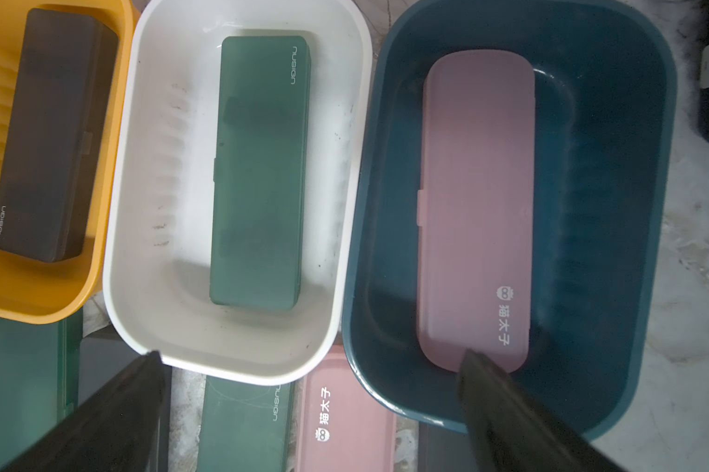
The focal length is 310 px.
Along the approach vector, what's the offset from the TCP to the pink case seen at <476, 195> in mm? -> 135mm
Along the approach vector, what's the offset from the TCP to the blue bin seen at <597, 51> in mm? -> 155mm
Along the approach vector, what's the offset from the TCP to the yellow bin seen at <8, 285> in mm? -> 123mm
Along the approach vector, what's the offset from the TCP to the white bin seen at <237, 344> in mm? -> 92mm
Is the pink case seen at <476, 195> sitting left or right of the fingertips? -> Right
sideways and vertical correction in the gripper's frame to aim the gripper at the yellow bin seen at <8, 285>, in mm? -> 239mm left, 81mm down
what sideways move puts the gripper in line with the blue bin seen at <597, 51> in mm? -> 180mm right
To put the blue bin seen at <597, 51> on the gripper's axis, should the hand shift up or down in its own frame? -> Up
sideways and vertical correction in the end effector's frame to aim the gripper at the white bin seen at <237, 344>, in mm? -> 55mm left, 102mm down
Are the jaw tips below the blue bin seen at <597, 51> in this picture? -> Yes
